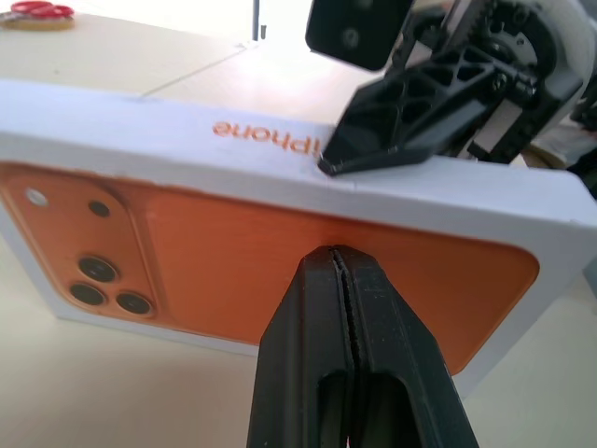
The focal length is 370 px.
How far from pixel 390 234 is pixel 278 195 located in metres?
0.031

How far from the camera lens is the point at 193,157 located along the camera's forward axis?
92 millimetres

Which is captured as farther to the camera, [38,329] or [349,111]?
[38,329]

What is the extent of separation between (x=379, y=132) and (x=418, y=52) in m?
0.079

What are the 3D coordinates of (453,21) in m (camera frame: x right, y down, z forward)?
(0.061, -0.081, 0.143)

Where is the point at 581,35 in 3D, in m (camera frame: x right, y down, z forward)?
(0.101, -0.068, 0.130)

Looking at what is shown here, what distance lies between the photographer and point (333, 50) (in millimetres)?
163

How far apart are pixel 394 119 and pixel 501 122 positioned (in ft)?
0.181

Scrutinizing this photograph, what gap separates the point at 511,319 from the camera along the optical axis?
11.0 centimetres

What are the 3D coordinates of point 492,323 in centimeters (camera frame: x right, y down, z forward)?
(5.9, 3.0, 11.2)

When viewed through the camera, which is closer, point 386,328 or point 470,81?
point 386,328

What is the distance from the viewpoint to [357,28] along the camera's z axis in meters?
0.153

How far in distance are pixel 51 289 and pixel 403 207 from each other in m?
0.136

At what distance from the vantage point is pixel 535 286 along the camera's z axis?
3.96 inches

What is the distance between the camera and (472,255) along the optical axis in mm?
97

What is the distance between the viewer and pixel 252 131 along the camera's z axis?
4.07 inches

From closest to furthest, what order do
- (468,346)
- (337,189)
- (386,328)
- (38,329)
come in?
1. (386,328)
2. (337,189)
3. (468,346)
4. (38,329)

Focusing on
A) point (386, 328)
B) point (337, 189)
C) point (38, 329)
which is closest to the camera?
point (386, 328)

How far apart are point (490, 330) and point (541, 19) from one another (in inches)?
4.26

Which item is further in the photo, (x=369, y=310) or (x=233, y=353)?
(x=233, y=353)

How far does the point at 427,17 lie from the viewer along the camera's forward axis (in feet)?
0.488

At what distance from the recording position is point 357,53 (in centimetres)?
16.1

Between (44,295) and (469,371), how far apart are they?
166mm
